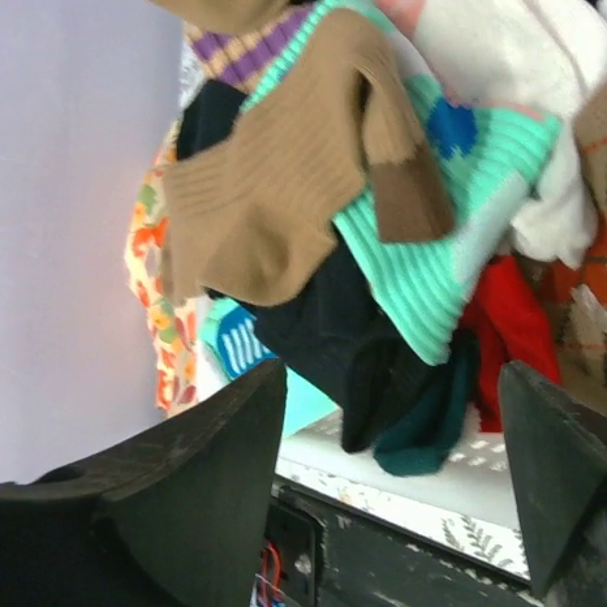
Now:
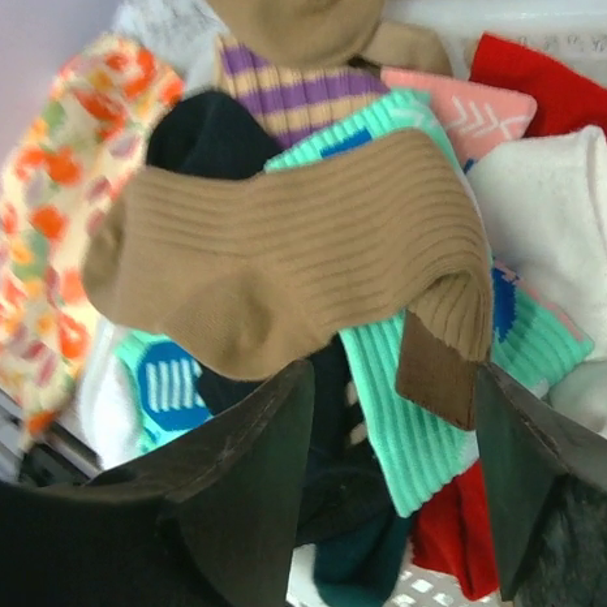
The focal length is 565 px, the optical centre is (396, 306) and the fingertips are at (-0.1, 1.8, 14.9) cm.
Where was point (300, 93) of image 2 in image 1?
[263, 47]
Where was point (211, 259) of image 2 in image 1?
[223, 211]
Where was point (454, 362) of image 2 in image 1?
[397, 175]
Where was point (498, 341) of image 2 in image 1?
[459, 156]
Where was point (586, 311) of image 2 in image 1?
[551, 94]
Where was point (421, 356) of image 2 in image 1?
[384, 194]
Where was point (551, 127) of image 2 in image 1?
out of view
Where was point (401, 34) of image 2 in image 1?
out of view
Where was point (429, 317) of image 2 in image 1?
[369, 149]
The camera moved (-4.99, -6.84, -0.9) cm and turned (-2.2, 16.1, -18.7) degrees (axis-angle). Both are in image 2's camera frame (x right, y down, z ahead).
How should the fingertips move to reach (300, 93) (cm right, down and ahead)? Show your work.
Same point in image 1: (263, 47)
Lens distortion: small
Without the rotation = (263, 47) rotated by (2.2, -16.1, 18.7) degrees = (187, -65)
Parallax in y = -65 - 93 = -158 px
Pixels from centre = -65 - 306 = -371 px
Depth = (focal length · move down - pixels from centre · move ahead) / parallax = (565 · (-6.84) - (-371) · (-0.9)) / (-158) = (-3864.6 - 333.9) / (-158) = -4198.5 / (-158) = 26.6 cm
Right of the camera = (x - centre x) · depth / focal length = (300 - 396) · 26.6 / 565 = -4.5 cm
Down from the camera = (y - centre y) · depth / focal length = (93 - 306) · 26.6 / 565 = -10.0 cm
Offset = (right, down, depth) - fingertips = (-4.5, -10.0, 26.6) - (-0.1, 1.8, 14.9) = (-4.4, -11.8, 11.7) cm
Between the fingers? no
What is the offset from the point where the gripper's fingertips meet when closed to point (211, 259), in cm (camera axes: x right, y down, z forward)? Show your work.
Same point in image 1: (223, 211)
Lens distortion: small
Without the rotation = (223, 211) rotated by (2.2, -16.1, 18.7) degrees = (80, 89)
Parallax in y = 89 - 259 = -170 px
Pixels from centre = 89 - 306 = -217 px
Depth = (focal length · move down - pixels from centre · move ahead) / parallax = (565 · (-6.84) - (-217) · (-0.9)) / (-170) = (-3864.6 - 195.3) / (-170) = -4059.9 / (-170) = 23.9 cm
Right of the camera = (x - centre x) · depth / focal length = (211 - 396) · 23.9 / 565 = -7.8 cm
Down from the camera = (y - centre y) · depth / focal length = (259 - 306) · 23.9 / 565 = -2.0 cm
Offset = (right, down, depth) - fingertips = (-7.8, -2.0, 23.9) - (-0.1, 1.8, 14.9) = (-7.7, -3.8, 9.0) cm
Between the fingers? no
